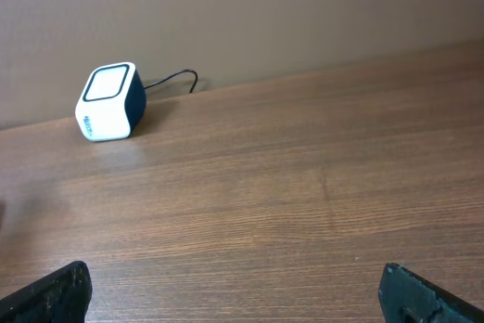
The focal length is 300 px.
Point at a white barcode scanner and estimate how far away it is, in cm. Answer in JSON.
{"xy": [111, 102], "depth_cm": 46.8}
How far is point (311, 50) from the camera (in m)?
0.554
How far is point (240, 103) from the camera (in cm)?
51.3
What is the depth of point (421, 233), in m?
0.250
